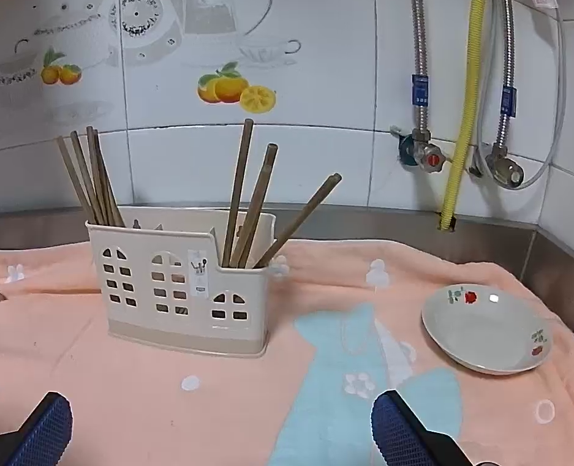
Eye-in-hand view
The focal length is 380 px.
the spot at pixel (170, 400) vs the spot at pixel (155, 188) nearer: The spot at pixel (170, 400)
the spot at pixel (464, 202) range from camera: 21.1 inches
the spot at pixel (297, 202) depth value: 20.7 inches
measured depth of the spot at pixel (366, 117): 19.2 inches
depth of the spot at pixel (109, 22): 16.1 inches
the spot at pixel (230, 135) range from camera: 19.1 inches
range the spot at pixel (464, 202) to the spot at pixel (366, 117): 7.9 inches
